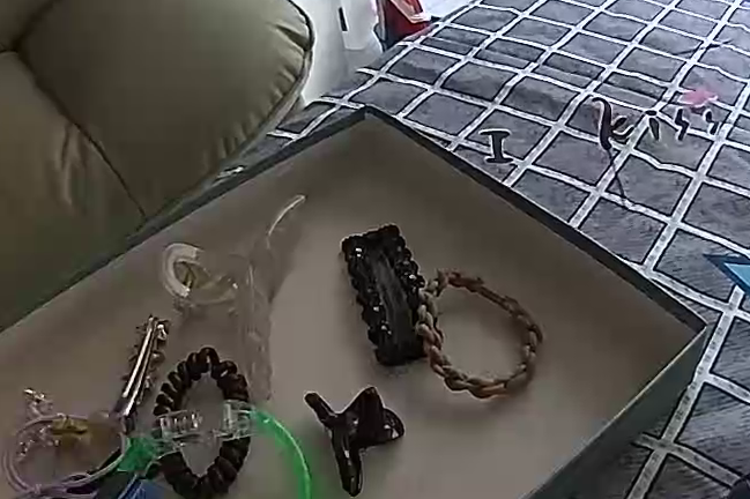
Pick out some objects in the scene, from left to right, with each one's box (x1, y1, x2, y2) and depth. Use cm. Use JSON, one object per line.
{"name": "black hair claw clip", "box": [305, 387, 406, 496], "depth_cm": 24.8}
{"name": "brown braided hair tie", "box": [415, 271, 543, 400], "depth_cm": 27.5}

